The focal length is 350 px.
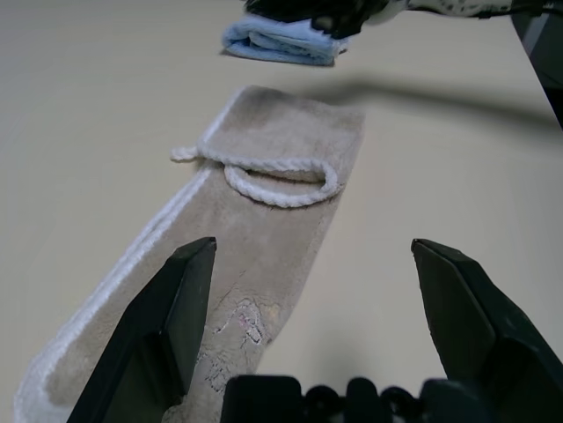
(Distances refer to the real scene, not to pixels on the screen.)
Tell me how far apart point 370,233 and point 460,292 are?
16.1 centimetres

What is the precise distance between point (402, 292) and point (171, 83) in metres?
0.326

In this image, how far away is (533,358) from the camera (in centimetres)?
6.6

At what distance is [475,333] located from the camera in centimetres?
7.8

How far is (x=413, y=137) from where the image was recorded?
315 millimetres

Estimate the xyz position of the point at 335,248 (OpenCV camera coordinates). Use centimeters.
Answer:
(3.7, 2.3, 23.8)

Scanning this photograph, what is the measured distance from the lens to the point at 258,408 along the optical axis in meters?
0.057

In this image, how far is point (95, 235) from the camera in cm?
24.0

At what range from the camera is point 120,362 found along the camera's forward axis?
65mm

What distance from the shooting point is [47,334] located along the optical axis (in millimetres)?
196

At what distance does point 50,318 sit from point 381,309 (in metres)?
0.195

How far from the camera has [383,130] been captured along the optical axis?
0.322m

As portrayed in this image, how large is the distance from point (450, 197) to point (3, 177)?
36.0cm

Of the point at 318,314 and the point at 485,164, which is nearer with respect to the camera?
the point at 318,314

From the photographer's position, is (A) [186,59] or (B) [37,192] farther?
(A) [186,59]

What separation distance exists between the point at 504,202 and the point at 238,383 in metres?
0.270

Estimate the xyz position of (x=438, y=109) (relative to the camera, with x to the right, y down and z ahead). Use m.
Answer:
(0.156, -0.105, 0.343)

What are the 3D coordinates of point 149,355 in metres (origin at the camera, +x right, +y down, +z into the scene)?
(-0.028, 0.030, 0.073)

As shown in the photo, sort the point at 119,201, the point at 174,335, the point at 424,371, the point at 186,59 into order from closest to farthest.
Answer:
the point at 174,335, the point at 424,371, the point at 119,201, the point at 186,59

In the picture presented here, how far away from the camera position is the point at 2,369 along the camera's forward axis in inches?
7.16

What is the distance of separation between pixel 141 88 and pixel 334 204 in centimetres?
26.3

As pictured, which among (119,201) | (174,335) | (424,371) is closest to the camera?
(174,335)
